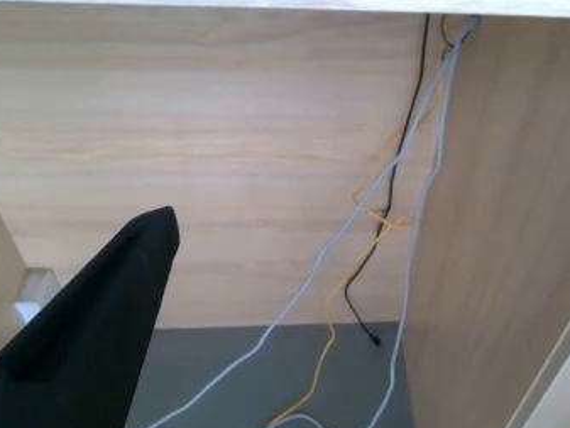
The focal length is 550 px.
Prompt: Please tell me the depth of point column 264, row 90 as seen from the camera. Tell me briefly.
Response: 80.3 cm from the camera.

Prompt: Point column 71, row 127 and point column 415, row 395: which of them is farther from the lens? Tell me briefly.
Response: Point column 415, row 395 is deeper.

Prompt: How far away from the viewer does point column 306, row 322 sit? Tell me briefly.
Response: About 116.4 cm.

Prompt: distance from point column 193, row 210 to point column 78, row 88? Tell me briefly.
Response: 25.7 cm or so.

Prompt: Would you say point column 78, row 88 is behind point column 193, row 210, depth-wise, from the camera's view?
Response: No.

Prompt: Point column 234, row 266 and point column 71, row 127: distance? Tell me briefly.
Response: Just about 36.4 cm.

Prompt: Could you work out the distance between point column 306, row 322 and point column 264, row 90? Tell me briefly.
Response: 54.4 cm or so.

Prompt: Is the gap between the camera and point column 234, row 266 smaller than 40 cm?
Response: No.

